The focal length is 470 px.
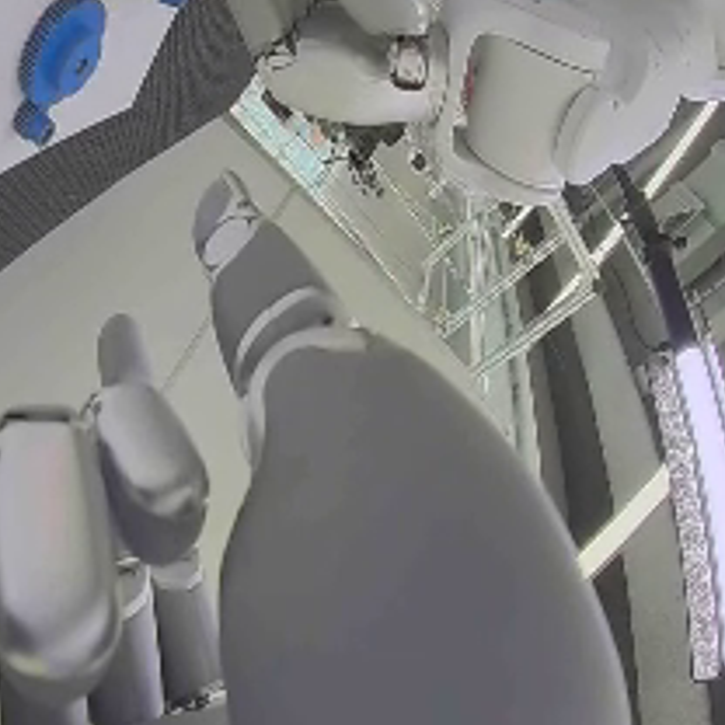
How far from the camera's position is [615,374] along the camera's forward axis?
295.7cm

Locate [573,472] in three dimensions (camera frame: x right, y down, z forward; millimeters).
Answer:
(1331, 509, 2824)

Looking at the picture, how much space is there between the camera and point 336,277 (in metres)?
1.400

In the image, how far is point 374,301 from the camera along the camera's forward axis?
143.2 cm

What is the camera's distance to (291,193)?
1362mm

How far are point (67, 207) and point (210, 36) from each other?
0.215m

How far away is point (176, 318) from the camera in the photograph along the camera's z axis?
119.0 cm

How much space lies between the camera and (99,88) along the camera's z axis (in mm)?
305

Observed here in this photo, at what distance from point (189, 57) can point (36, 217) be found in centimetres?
21.7

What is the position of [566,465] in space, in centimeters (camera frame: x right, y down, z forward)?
(130.5, 48.4, 288.1)

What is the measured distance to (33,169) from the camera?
0.957 ft

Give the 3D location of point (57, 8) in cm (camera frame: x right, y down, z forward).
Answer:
(-15.0, -15.9, 19.2)

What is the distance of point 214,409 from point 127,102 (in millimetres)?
936

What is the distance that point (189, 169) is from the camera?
1265 mm

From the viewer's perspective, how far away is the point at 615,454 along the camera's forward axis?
2.725 m
